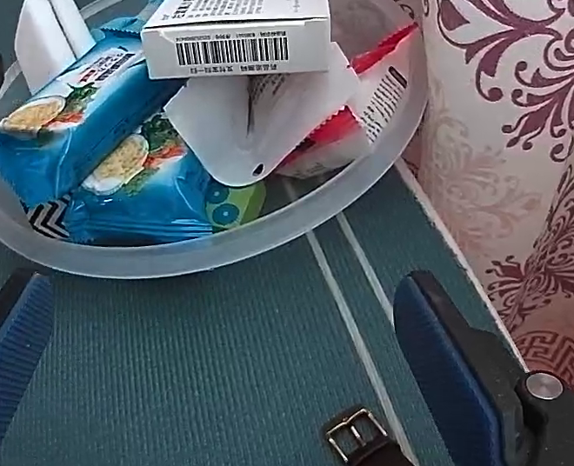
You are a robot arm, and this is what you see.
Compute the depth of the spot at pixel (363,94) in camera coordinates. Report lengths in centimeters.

The camera is 19.1 cm from the spot at pixel (363,94).

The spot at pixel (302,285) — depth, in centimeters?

Estimated at 20.1 cm.

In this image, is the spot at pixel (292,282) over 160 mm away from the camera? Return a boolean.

true

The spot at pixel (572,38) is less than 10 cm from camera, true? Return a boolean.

false

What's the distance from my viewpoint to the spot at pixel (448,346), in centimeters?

It's roughly 9.2 cm from the lens.

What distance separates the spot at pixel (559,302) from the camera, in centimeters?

It's 31.2 cm away.

